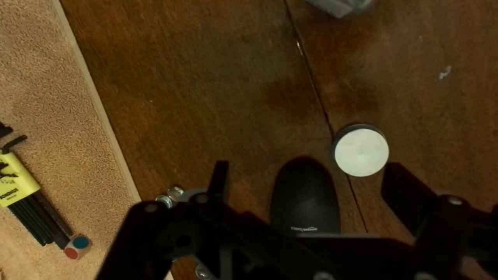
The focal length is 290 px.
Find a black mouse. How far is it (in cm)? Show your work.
Location: (305, 205)
Opposite edges: (271, 198), (335, 193)
Apparent size = sqrt((335 - 271)^2 + (198 - 193)^2) = 64 px
Physical size: about 5.5 cm
Distance = focal length * physical size / apparent size = 290 * 5.5 / 64 = 24.9 cm
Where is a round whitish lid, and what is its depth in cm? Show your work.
Location: (360, 143)
Opposite edges: (351, 126), (370, 174)
Apparent size = sqrt((370 - 351)^2 + (174 - 126)^2) = 52 px
Physical size: about 4.4 cm
Distance = focal length * physical size / apparent size = 290 * 4.4 / 52 = 24.5 cm
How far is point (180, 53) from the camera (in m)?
0.242
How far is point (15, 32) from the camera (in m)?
0.259
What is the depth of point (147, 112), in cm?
26.6
